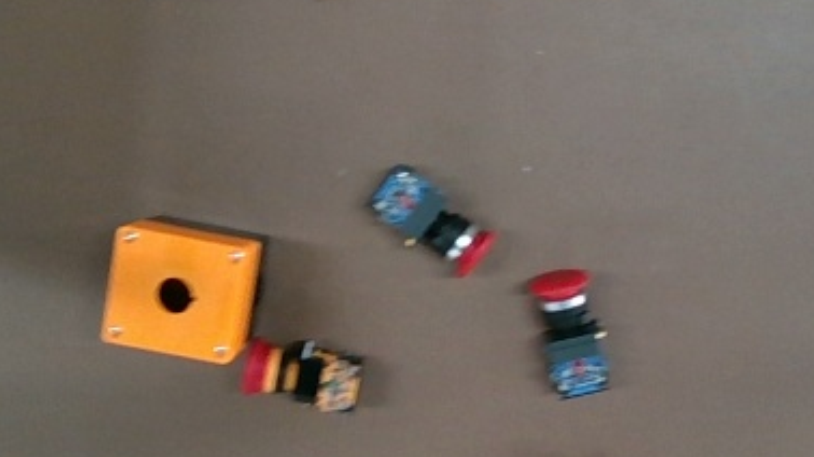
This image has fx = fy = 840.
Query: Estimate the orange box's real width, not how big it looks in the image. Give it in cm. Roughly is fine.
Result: 9
